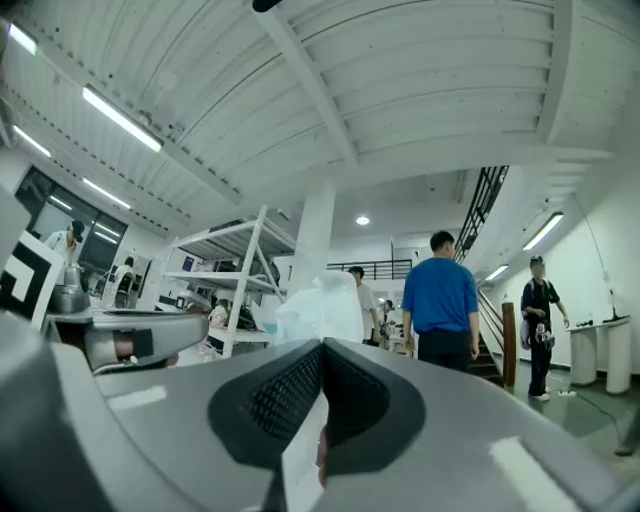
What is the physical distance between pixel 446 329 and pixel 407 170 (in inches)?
55.89

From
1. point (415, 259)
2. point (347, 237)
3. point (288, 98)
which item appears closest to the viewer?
point (288, 98)

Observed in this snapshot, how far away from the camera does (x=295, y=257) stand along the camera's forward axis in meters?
1.574

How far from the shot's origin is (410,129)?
1.322m

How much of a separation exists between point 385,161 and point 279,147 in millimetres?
1136

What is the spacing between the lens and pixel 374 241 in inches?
265.39

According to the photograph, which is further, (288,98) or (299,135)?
(299,135)

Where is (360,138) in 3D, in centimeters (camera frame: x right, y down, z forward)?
(39.5, -114.7, 153.9)

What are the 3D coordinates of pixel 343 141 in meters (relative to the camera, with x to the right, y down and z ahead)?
(0.202, -1.026, 1.427)

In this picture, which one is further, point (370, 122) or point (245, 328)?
point (245, 328)

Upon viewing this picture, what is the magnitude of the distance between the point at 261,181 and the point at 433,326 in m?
2.503

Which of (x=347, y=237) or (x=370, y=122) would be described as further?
(x=347, y=237)

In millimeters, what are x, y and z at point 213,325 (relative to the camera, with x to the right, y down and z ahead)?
(-783, 511, 1157)

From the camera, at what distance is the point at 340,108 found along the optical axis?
4.184 ft

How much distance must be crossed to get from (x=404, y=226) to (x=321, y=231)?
5.496 metres

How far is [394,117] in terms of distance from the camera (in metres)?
1.258

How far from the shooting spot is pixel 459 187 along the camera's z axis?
467.7cm

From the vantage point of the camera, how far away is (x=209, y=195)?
2.690m

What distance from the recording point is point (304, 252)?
1553 mm

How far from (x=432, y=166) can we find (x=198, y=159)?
2.748m

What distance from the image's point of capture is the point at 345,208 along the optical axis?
262.30 inches

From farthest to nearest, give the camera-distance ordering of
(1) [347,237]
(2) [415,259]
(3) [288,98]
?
(1) [347,237] → (2) [415,259] → (3) [288,98]

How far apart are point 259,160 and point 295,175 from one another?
488 millimetres
